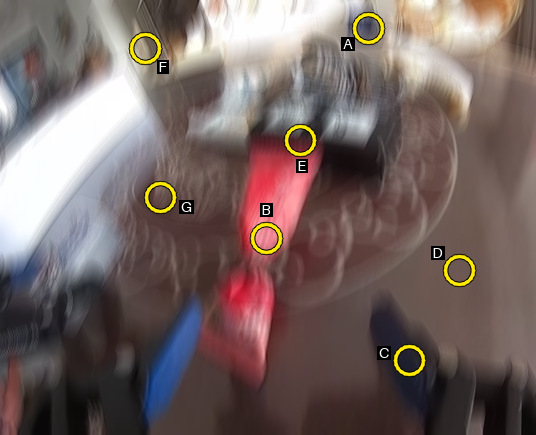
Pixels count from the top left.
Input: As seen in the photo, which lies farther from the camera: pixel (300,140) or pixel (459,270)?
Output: pixel (300,140)
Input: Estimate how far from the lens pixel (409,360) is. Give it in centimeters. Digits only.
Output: 6.6
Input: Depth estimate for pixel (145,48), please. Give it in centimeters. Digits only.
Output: 364.1
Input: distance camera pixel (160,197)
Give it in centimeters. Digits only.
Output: 22.5
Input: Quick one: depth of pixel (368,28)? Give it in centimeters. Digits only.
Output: 180.2
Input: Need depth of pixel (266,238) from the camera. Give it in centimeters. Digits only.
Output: 12.5
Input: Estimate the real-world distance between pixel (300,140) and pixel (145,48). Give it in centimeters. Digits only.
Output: 496.3
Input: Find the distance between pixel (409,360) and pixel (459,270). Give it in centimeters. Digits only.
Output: 7.6
